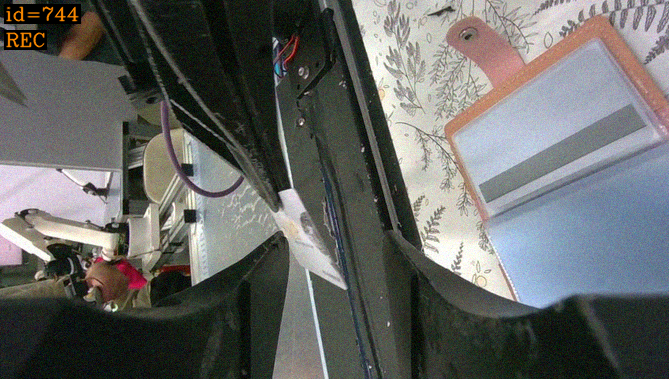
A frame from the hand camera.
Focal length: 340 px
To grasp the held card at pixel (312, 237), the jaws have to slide left.
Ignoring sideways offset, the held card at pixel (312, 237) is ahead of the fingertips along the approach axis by 0.011 m.
